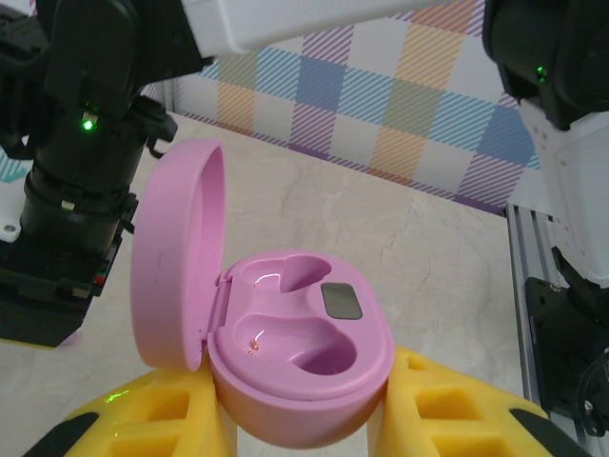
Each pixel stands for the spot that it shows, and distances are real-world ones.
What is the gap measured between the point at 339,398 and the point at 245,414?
0.018 m

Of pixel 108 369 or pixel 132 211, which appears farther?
pixel 108 369

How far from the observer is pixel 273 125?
78.9 centimetres

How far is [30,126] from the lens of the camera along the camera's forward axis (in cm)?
21.0

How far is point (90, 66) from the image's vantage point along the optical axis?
0.169 meters

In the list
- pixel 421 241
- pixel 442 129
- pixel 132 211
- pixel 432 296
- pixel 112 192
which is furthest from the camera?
pixel 442 129

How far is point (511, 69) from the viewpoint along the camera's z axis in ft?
0.778

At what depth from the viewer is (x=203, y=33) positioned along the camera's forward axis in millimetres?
176

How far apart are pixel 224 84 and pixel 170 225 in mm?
801

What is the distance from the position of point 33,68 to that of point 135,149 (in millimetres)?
61

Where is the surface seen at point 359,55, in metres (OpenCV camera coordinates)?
(0.106, -0.306, 0.655)

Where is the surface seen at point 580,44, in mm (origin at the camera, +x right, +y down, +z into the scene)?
(135, -89, 178)

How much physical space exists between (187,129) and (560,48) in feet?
2.209

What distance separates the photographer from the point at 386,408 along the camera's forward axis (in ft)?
0.218

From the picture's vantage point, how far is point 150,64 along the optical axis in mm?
180

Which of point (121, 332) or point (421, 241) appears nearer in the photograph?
point (121, 332)

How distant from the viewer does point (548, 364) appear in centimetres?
40.1
